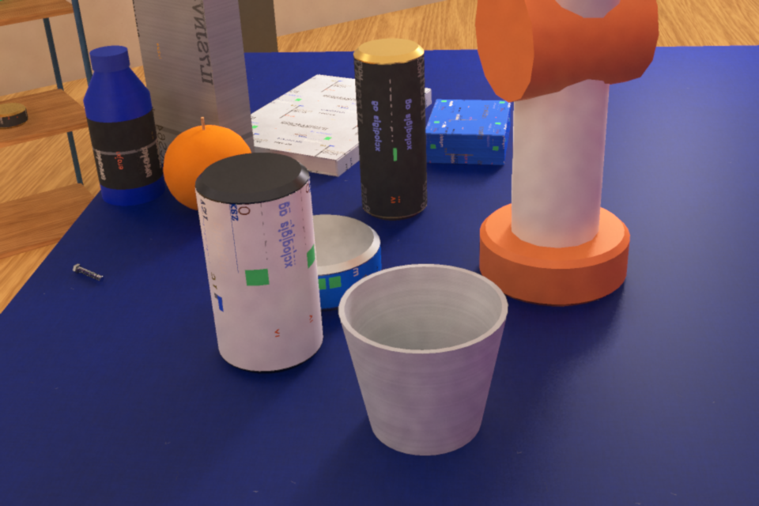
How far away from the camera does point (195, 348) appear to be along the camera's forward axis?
622 millimetres

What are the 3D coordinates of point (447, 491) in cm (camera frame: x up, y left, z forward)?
(-12.2, -3.5, 49.7)

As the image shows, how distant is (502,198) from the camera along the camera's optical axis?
796 mm

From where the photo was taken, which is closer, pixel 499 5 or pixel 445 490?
pixel 445 490

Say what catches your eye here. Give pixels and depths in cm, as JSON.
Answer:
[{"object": "bottle", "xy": [122, 130], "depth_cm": 78.4}, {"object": "bolt", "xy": [86, 272], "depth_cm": 70.8}]

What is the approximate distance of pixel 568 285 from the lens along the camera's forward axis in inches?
25.00

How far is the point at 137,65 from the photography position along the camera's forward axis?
3483 mm

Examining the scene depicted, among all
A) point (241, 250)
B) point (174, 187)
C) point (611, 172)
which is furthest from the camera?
point (611, 172)

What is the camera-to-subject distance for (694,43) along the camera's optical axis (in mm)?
3441

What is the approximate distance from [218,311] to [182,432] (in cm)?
7.6

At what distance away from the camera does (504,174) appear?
2.751ft

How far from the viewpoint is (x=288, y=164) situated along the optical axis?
56.8 centimetres

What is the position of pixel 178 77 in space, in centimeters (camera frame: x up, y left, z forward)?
(15.0, 17.1, 82.4)

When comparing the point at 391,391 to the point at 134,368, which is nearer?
the point at 391,391

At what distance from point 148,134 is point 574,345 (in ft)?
1.310

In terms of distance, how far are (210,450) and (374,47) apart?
0.337 metres

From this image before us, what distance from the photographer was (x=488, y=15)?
606 millimetres

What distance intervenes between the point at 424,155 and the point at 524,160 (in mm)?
143
